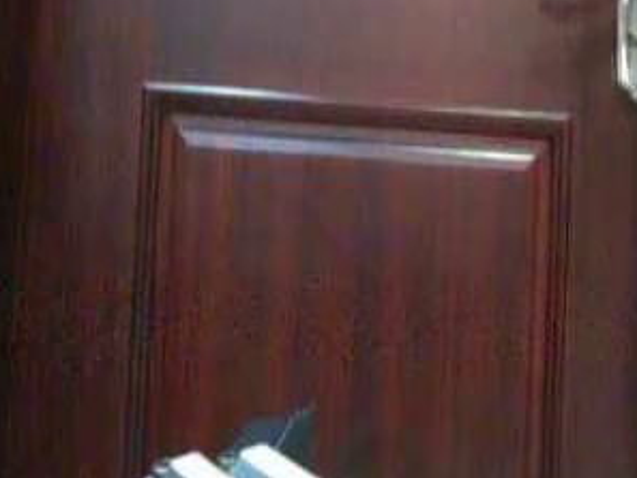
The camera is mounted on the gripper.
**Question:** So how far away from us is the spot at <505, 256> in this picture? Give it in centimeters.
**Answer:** 69.7 centimeters

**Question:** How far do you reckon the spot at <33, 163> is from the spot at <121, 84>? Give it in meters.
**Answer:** 0.100 meters

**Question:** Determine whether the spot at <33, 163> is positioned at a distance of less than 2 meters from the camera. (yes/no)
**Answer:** Yes

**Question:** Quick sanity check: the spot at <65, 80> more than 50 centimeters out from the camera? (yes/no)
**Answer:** Yes

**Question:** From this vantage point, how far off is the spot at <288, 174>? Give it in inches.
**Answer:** 28.2 inches

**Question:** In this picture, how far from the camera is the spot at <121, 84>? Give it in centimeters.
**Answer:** 73.1 centimeters

